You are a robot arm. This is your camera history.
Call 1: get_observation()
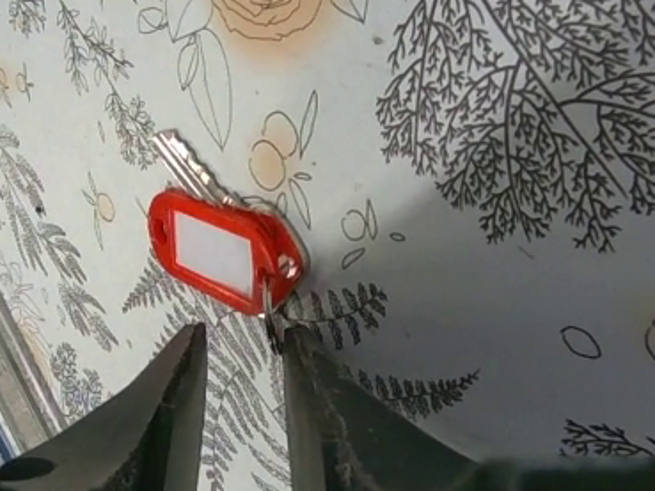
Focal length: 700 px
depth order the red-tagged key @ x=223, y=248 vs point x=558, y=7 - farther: The red-tagged key @ x=223, y=248.
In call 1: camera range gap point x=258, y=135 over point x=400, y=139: 21 mm.
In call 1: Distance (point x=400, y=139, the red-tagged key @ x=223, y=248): 52 mm.
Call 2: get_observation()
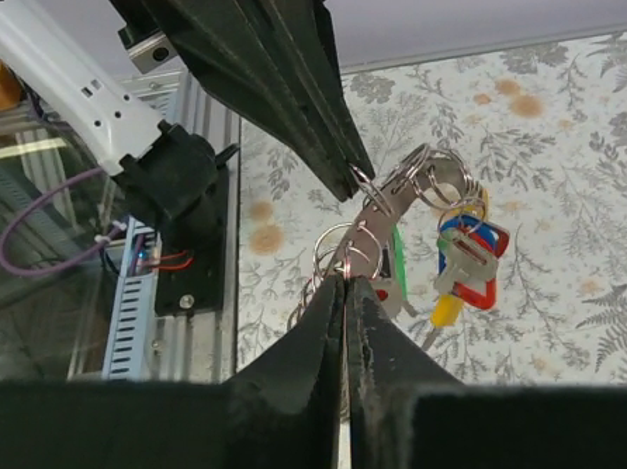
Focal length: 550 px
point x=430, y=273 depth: 551 mm.
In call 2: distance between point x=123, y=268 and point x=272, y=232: 169 mm.
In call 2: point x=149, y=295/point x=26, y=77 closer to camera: Point x=26, y=77.
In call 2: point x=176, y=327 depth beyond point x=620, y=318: 79 mm.
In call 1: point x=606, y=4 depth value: 98 mm.
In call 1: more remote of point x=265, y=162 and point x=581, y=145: Point x=265, y=162.
